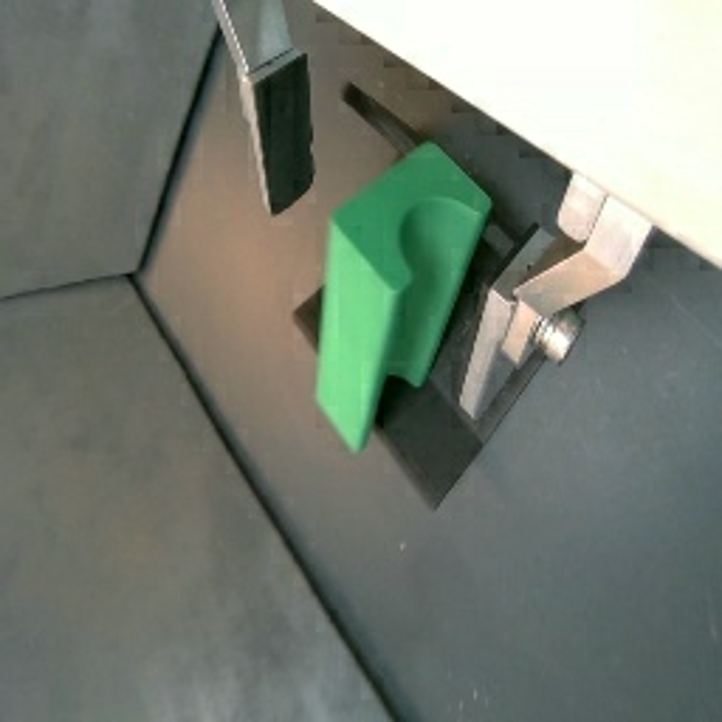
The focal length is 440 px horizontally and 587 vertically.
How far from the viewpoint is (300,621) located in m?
0.308

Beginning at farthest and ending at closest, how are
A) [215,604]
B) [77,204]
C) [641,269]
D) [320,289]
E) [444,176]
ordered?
[77,204]
[215,604]
[320,289]
[641,269]
[444,176]

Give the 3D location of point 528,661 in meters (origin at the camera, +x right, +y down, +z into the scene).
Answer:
(0.101, 0.129, 0.249)

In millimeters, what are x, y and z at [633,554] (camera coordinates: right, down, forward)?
(140, 72, 218)

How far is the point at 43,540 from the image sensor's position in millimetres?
325

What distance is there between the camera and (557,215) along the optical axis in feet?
0.730

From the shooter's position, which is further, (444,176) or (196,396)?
(196,396)

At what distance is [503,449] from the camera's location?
0.247 metres

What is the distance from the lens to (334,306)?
18.4 centimetres

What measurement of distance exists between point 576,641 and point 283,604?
188 millimetres

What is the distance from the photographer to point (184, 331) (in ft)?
1.241

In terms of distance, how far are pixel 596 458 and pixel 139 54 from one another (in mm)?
366

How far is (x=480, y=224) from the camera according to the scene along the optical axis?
0.577ft

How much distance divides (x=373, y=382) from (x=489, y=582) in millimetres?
135

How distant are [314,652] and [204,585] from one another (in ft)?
0.285

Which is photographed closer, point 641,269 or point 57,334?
point 641,269

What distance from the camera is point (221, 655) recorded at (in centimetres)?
30.0

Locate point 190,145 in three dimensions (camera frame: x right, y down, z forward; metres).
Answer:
(-0.132, -0.131, 0.355)

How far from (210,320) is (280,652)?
7.77 inches

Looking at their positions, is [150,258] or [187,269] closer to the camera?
[187,269]

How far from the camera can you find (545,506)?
0.237 m

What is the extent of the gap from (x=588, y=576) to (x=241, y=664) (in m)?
0.223

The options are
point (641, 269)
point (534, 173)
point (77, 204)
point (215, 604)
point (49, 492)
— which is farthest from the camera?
point (77, 204)
